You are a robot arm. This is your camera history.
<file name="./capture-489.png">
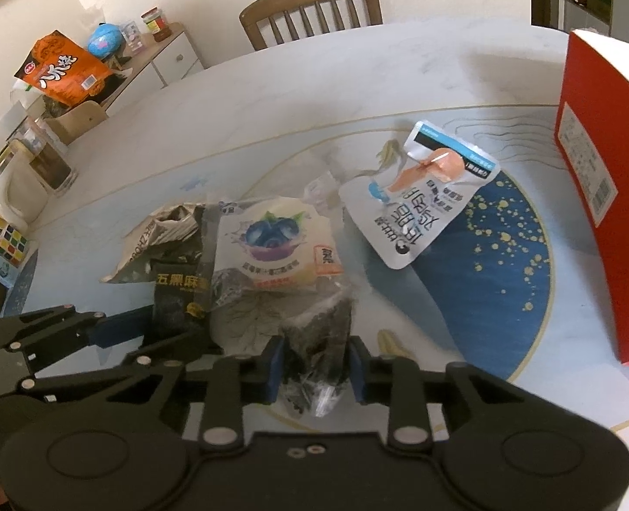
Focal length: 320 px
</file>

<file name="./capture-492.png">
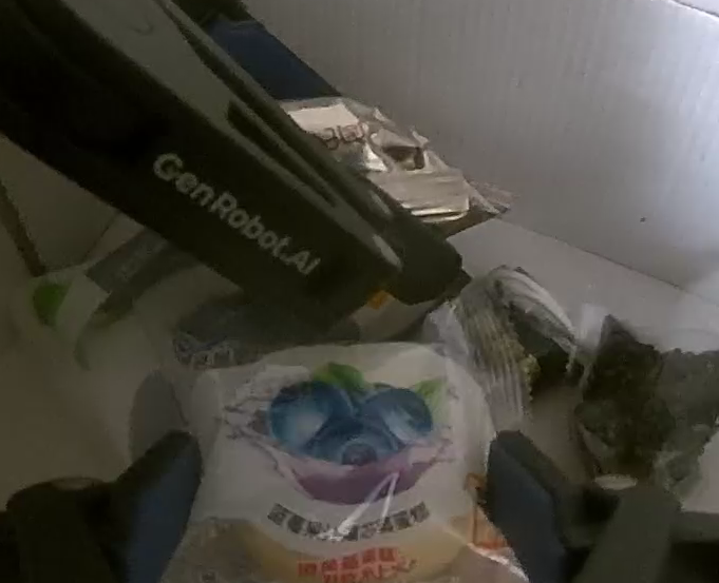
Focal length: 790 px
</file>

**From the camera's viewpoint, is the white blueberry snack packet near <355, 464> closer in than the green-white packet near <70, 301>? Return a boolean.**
true

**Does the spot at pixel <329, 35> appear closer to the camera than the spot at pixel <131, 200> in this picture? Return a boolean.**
false

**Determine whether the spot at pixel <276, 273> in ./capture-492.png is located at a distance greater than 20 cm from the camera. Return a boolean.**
false

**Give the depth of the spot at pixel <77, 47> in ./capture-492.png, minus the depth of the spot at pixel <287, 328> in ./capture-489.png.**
-4.5 cm

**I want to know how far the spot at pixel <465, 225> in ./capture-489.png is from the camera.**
about 20.4 cm

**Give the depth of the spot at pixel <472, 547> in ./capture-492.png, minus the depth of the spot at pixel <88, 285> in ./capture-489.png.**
-15.7 cm

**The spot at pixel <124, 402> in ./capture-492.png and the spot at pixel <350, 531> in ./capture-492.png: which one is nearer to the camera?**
the spot at pixel <350, 531> in ./capture-492.png

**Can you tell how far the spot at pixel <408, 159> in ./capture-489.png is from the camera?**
about 24.0 cm

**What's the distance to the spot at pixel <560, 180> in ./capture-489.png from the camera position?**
about 20.0 cm

